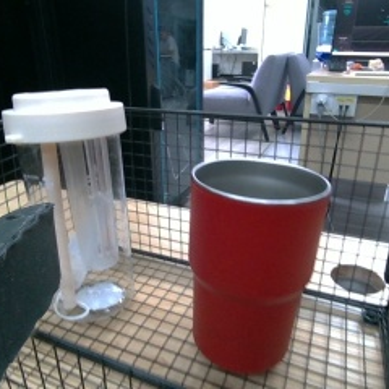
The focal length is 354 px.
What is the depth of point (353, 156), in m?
1.447
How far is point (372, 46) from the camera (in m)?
1.621
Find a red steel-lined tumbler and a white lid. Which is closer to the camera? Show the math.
Red steel-lined tumbler: at (258, 263), depth ≈ 19.4 cm
White lid: at (65, 114), depth ≈ 22.0 cm
Depths: 19.4 < 22.0
Closer: red steel-lined tumbler
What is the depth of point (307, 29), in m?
4.481
